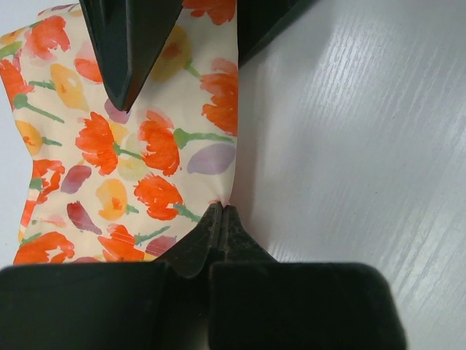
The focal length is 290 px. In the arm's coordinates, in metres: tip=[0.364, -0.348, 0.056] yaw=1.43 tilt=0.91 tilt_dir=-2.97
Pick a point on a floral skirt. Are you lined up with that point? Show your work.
Floral skirt: at (131, 146)
Going straight down, the gripper lands at: (245, 202)
Gap right in the image ≈ -0.067 m
Gap up in the image ≈ 0.036 m
Image right, in the arm's axes = (cos(yaw), sin(yaw)) = (cos(1.43), sin(1.43)) = (0.140, 0.990)
Image up, in the arm's axes = (-sin(yaw), cos(yaw)) = (-0.990, 0.140)
Move = gap right × image right + gap up × image up = -0.067 × (0.140, 0.990) + 0.036 × (-0.990, 0.140) = (-0.045, -0.061) m
Goal = tip + move = (0.364, -0.348) + (-0.045, -0.061) = (0.319, -0.409) m
Distance to move = √((-0.045)² + (-0.061)²) = 0.076 m
Lined up (within 0.02 m)? 0.076 ≥ 0.02, so no
